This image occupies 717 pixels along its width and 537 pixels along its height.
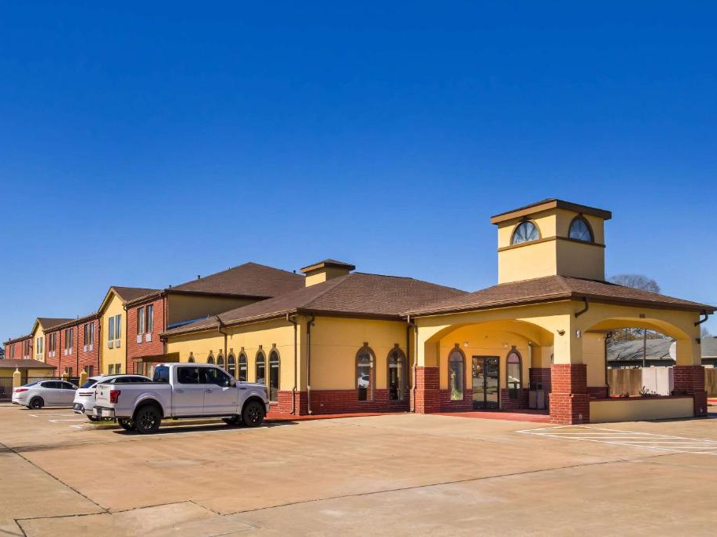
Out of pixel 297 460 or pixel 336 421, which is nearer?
pixel 297 460

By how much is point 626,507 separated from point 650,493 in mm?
1185

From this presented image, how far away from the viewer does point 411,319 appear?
91.8 ft

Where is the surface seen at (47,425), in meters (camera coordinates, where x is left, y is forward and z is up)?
(10.17, 23.69, -5.15)

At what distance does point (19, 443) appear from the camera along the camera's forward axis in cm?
1820

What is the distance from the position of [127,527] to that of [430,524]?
357 cm

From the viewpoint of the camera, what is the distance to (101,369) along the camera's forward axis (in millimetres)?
50698

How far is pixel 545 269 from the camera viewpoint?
2575 cm

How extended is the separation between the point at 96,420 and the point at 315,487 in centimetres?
1352

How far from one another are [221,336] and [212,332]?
1.15 m

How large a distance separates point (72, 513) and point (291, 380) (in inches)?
687

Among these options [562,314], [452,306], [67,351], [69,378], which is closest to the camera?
[562,314]

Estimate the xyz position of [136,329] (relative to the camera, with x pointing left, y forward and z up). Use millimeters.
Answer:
(13559, 44313, -3755)

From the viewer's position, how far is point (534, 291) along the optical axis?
22.9 meters

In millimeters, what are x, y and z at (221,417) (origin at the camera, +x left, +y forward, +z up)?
(4231, 22455, -4621)

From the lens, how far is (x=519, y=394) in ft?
98.4

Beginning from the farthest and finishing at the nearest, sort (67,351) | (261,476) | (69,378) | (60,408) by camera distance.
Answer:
(67,351), (69,378), (60,408), (261,476)

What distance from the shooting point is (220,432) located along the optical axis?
67.5ft

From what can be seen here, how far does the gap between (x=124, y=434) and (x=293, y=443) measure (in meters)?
5.60

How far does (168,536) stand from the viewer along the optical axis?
320 inches

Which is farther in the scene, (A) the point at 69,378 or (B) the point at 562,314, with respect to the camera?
(A) the point at 69,378

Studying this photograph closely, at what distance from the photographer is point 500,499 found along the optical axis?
393 inches
